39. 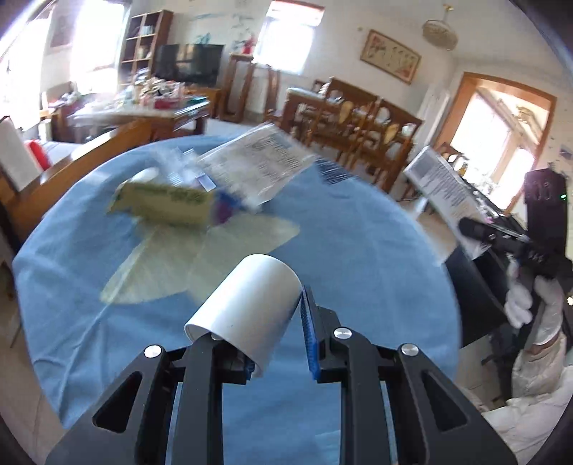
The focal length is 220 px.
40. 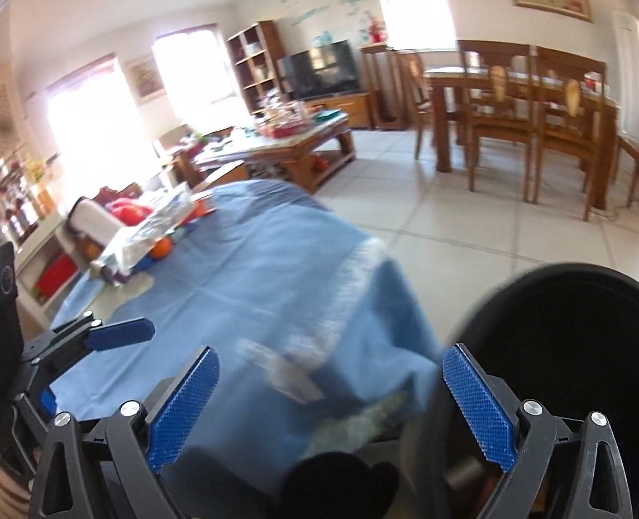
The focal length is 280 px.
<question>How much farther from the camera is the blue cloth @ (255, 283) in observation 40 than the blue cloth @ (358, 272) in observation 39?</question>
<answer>71 mm.</answer>
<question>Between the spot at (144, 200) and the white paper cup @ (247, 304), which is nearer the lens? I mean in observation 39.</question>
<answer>The white paper cup @ (247, 304).</answer>
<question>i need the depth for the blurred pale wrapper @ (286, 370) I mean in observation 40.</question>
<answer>211 mm.</answer>
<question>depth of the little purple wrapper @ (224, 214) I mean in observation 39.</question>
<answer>231 mm.</answer>
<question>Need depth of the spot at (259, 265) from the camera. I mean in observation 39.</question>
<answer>102 mm.</answer>
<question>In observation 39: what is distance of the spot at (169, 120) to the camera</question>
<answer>1483 mm.</answer>
